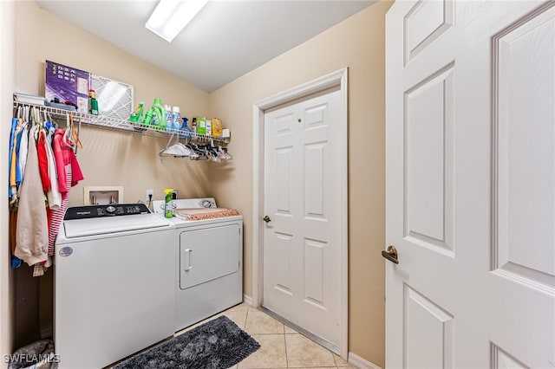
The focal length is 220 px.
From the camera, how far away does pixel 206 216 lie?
205cm

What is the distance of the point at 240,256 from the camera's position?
2.27 m

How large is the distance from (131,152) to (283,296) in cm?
207

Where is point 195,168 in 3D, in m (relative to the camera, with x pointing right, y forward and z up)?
(-1.00, 2.63, 0.20)

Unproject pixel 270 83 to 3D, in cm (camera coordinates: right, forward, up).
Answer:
(-7, 207, 97)

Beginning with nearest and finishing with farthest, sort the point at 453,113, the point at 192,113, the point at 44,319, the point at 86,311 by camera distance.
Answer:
the point at 453,113, the point at 86,311, the point at 44,319, the point at 192,113

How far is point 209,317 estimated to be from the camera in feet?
6.62

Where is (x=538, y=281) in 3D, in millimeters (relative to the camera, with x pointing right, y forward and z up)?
(581, 478, -217)

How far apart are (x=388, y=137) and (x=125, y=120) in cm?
206

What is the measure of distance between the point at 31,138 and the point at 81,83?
0.69m

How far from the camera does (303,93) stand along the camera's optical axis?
184cm

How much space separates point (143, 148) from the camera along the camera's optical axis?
224cm

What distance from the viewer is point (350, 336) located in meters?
1.54

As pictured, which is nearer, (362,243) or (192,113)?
(362,243)

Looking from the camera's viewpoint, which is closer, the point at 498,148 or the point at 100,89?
the point at 498,148

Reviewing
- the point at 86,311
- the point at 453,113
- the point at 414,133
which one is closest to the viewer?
the point at 453,113

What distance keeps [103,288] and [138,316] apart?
13.5 inches

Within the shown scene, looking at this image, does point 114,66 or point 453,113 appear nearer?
point 453,113

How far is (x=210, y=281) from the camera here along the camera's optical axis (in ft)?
6.63

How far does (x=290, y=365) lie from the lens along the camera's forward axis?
1.51 m

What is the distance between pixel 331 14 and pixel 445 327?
1.88 meters

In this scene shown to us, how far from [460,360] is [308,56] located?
1982mm

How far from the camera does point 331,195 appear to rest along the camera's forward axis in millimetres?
1717
